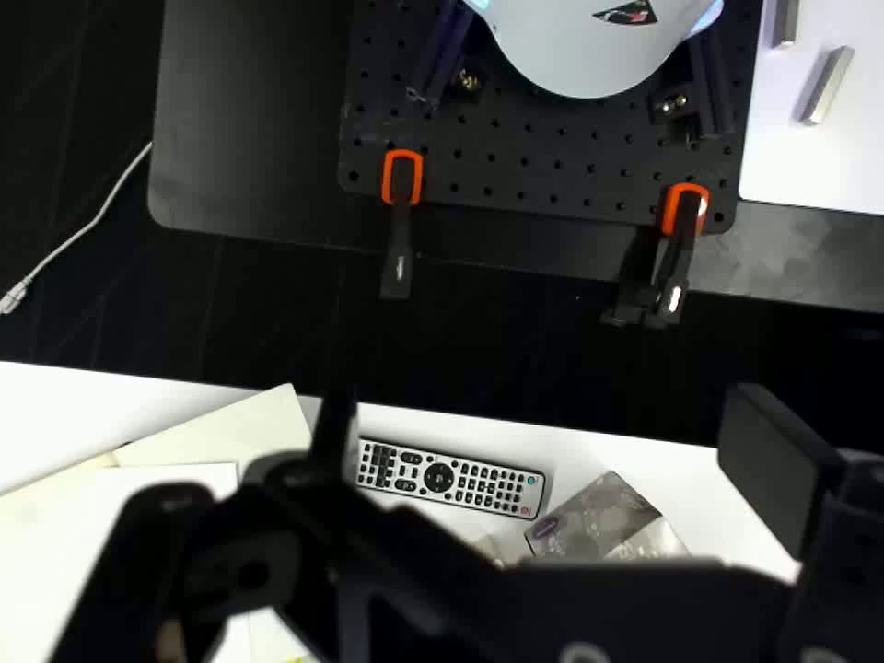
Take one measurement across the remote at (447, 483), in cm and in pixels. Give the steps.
True size ~ 4.9 cm
Edge pixels: (444, 502), (453, 455)
Size in the image = sqrt((453 - 444)**2 + (502 - 455)**2) = 48 px
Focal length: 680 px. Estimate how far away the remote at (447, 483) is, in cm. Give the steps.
Depth = focal length * true size / size in the image = 680 * 4.9 / 48 = 69.4 cm
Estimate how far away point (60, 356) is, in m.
1.426
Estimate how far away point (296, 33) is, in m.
0.518
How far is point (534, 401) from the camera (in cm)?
146.2
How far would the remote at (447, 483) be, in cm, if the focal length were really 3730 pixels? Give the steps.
Depth = focal length * true size / size in the image = 3730 * 4.9 / 48 = 380.8 cm
